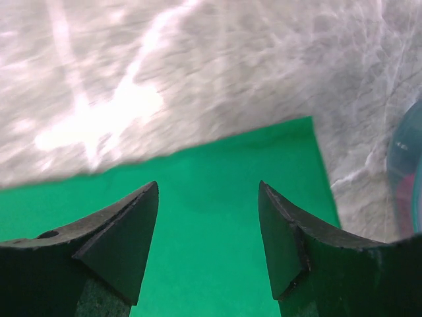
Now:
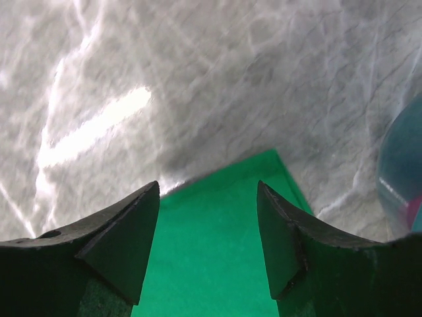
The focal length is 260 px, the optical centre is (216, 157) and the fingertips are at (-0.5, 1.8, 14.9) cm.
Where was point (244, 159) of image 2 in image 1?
[286, 121]
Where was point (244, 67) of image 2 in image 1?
[303, 48]
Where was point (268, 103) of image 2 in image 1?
[314, 80]
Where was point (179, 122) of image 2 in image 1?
[242, 80]
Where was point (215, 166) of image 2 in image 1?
[261, 124]
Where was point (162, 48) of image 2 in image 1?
[245, 20]
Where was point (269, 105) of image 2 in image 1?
[314, 82]
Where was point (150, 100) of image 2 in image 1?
[224, 58]
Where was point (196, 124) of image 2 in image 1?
[254, 85]
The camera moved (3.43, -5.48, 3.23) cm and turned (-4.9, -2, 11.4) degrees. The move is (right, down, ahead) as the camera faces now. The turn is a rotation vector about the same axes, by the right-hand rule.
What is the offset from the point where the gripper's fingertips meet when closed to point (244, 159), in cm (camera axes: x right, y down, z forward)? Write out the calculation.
Match in image 1: (286, 121)
Lens distortion: small
Without the rotation = (286, 121) rotated by (4.9, 2, -11.4) degrees = (286, 83)
Parallax in y = 83 − 159 = -76 px
Pixels from centre = 83 − 157 = -74 px
Depth = (focal length × move down − pixels from centre × move ahead) ÷ parallax = (260 × (-5.48) − (-74) × 3.23) ÷ (-76) = (-1424.8 − (-239.02)) ÷ (-76) = -1185.78 ÷ (-76) = 15.6 cm
Right of the camera = (x − centre x) × depth ÷ focal length = (244 − 216) × 15.6 ÷ 260 = 1.7 cm
Down from the camera = (y − centre y) × depth ÷ focal length = (159 − 157) × 15.6 ÷ 260 = 0.1 cm
From the fingertips = (right, down, depth) − fingertips = (1.7, 0.1, 15.6) − (-0.5, 1.8, 14.9) = (2.2, -1.7, 0.7) cm
Would closing now pinch that exact spot? no
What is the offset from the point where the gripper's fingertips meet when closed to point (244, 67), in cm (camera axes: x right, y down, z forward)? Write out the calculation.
Match in image 1: (303, 48)
Lens distortion: small
Without the rotation = (303, 48) rotated by (4.9, 2, -11.4) degrees = (290, 2)
Parallax in y = 2 − 67 = -65 px
Pixels from centre = 2 − 157 = -155 px
Depth = (focal length × move down − pixels from centre × move ahead) ÷ parallax = (260 × (-5.48) − (-155) × 3.23) ÷ (-65) = (-1424.8 − (-500.65)) ÷ (-65) = -924.15 ÷ (-65) = 14.2 cm
Right of the camera = (x − centre x) × depth ÷ focal length = (244 − 216) × 14.2 ÷ 260 = 1.5 cm
Down from the camera = (y − centre y) × depth ÷ focal length = (67 − 157) × 14.2 ÷ 260 = -4.9 cm
From the fingertips = (right, down, depth) − fingertips = (1.5, -4.9, 14.2) − (-0.5, 1.8, 14.9) = (2.0, -6.7, -0.7) cm
Would closing now pinch that exact spot? no
